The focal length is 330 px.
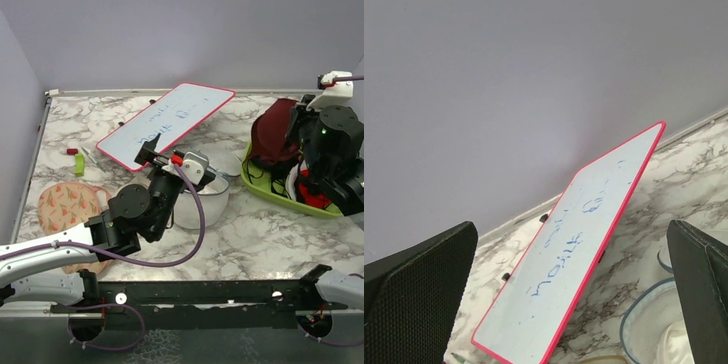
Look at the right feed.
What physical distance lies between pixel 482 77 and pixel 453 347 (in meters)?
0.506

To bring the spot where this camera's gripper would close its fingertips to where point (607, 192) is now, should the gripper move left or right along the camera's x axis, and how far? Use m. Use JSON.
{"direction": "right", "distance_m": 0.086}

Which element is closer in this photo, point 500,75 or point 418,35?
point 418,35

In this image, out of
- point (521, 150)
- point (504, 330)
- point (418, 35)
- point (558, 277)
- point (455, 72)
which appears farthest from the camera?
point (521, 150)

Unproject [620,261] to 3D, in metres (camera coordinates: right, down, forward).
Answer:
(0.136, 0.145, 0.587)

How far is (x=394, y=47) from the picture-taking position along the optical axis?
1.962ft

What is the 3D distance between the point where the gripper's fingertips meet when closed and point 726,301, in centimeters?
7.6

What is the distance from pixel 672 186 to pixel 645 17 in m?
0.343

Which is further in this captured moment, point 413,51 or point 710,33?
point 710,33

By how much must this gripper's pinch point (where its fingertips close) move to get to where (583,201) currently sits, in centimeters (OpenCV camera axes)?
(5.7, 1.4, 43.6)

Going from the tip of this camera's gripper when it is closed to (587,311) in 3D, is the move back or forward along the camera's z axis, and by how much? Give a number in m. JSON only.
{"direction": "forward", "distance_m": 0.397}

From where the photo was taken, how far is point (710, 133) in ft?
2.359

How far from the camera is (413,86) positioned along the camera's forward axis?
63.6 centimetres

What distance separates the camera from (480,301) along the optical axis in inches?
26.65

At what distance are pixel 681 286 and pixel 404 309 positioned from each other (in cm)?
9.5

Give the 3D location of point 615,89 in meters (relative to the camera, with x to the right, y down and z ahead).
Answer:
(0.151, -0.199, 0.700)

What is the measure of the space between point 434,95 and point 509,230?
345 mm

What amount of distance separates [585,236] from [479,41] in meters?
0.401

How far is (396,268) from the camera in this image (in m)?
0.094

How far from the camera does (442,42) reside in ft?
1.983

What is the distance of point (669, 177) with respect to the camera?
0.680m

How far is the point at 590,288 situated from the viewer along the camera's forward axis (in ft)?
1.883

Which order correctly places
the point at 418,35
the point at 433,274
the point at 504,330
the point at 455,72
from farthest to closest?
the point at 455,72 → the point at 418,35 → the point at 504,330 → the point at 433,274

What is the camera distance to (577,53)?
0.648 m

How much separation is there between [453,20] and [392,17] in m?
0.094

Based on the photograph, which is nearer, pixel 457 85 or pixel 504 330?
pixel 504 330

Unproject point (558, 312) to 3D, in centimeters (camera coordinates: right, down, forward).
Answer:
(1.5, 15.3, 38.2)
